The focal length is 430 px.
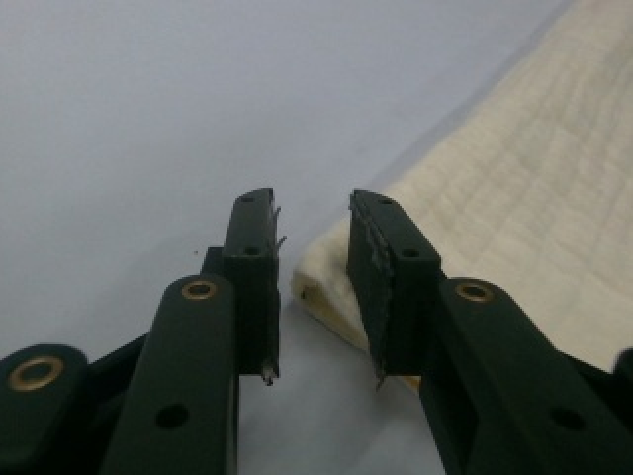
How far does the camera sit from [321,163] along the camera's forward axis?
14.5 cm

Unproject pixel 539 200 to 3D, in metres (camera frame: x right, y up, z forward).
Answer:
(0.072, 0.012, 0.145)

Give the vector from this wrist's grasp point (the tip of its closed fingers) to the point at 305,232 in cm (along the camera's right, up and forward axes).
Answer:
(-0.5, 0.4, 1.9)

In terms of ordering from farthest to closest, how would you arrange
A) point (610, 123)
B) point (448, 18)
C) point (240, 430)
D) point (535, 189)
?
point (448, 18)
point (610, 123)
point (535, 189)
point (240, 430)

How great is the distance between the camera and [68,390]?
0.174 ft

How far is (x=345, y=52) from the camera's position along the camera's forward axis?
0.174 meters

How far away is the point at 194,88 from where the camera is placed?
15.7cm

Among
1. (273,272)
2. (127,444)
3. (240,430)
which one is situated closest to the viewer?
(127,444)

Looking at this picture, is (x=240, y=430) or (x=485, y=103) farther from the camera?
(x=485, y=103)

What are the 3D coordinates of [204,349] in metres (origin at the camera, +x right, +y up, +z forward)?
(-0.016, -0.016, 0.060)

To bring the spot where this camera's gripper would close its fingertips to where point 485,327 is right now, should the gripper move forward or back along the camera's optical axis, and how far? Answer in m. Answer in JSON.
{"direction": "back", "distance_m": 0.045}

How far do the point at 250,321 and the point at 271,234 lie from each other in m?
0.019

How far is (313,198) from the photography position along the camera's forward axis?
0.138 m

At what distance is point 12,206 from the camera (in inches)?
4.88

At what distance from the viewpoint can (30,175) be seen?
13.0 cm

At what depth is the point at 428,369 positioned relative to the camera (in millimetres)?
80

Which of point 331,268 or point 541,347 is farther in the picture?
point 331,268

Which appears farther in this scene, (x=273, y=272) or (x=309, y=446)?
(x=309, y=446)

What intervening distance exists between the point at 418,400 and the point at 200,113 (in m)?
0.116

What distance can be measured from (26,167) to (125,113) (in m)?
0.037

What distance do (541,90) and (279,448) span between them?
161 mm

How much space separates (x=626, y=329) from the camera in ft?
0.364

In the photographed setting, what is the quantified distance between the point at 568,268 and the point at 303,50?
0.123m

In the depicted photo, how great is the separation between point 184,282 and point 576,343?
9.3 cm

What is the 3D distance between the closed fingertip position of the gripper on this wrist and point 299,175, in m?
0.038

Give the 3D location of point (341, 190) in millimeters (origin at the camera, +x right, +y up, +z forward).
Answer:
(8, 15, 140)

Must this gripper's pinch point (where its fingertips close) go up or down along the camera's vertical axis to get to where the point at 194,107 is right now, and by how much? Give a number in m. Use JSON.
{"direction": "up", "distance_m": 0.049}
